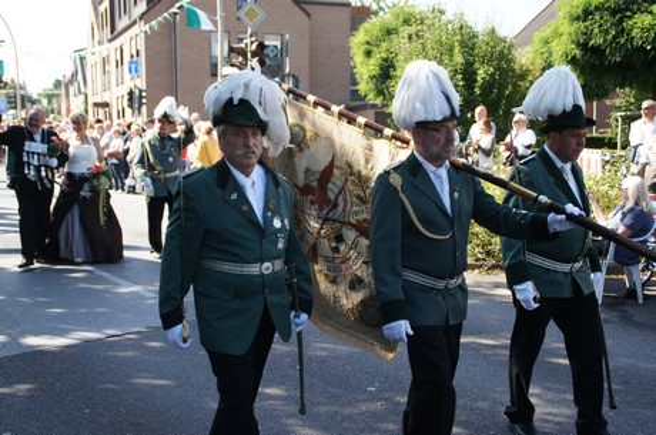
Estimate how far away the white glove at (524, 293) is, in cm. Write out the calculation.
Edge pixels: (520, 283), (533, 309)
True size ≈ 15.4 cm
Size in the image = √((533 - 520)² + (309 - 283)²) = 29 px
Focal length ≈ 820 px
Distance from the camera = focal length · true size / size in the image = 820 · 15.4 / 29 = 435.4 cm
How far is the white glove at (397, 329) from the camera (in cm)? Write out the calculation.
Edge pixels: (382, 331), (412, 331)
True size ≈ 12.4 cm
Size in the image = 412 - 382 = 30 px
Distance from the camera = focal length · true size / size in the image = 820 · 12.4 / 30 = 338.9 cm
